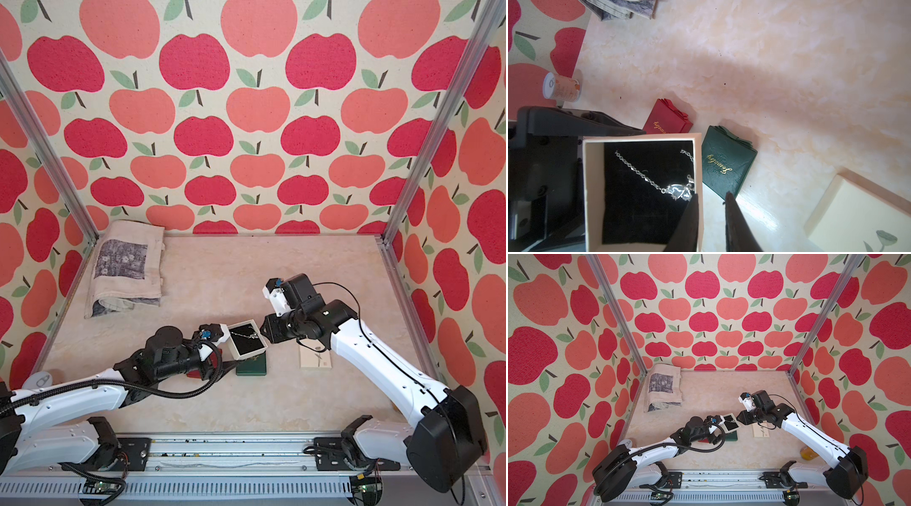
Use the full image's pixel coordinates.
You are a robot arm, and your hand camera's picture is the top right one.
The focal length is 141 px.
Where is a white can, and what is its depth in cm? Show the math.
Pixel: (561, 90)
Opposite edges: (559, 100), (564, 76)
Span in the image = √((564 - 559)² + (100 - 76)²) = 25 px
Physical span ≈ 7.1 cm
Depth = focal length × physical span / span in the image = 141 × 7.1 / 25 = 40.0 cm
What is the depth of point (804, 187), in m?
0.204
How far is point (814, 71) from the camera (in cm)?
21.1
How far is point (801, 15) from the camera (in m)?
0.223
